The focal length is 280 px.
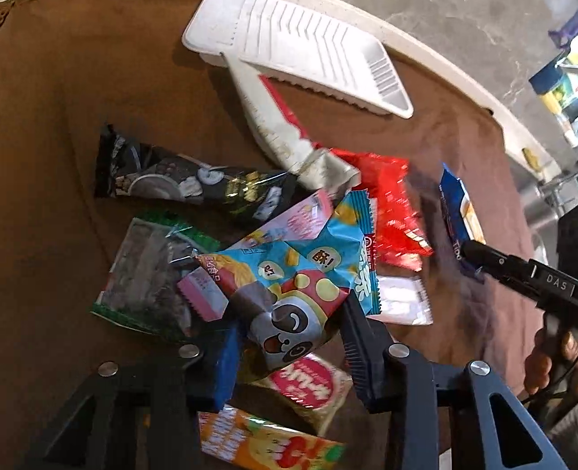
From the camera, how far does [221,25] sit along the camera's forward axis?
11.27 inches

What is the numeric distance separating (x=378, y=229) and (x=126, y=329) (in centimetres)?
19.9

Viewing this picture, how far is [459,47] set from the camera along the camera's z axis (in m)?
0.400

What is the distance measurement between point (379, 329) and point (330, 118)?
9.99 inches

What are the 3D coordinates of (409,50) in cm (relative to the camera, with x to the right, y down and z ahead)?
(23.4, -36.0, 41.7)

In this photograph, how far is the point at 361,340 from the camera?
3.23 inches

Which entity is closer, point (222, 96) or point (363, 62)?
point (222, 96)

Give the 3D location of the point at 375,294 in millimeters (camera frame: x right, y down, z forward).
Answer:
(43, 30, 133)

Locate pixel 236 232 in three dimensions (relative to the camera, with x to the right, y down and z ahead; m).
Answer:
(-0.037, -0.002, 0.197)

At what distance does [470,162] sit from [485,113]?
29.2cm

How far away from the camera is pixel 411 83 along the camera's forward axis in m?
0.410

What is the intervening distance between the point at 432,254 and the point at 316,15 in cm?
39.3

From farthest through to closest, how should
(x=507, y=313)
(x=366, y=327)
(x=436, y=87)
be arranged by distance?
1. (x=436, y=87)
2. (x=507, y=313)
3. (x=366, y=327)

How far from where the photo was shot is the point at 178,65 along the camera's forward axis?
0.233m

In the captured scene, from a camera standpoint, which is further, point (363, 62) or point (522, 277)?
point (363, 62)

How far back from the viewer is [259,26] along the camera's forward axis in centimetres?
30.9

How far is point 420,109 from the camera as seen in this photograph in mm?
390

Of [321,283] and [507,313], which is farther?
[507,313]

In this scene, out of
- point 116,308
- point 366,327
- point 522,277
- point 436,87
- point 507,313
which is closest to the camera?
point 366,327

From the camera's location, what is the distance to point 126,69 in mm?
207

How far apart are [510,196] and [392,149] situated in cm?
38.1

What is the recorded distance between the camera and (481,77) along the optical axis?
18.31 inches

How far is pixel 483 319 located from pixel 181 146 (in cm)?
39.7
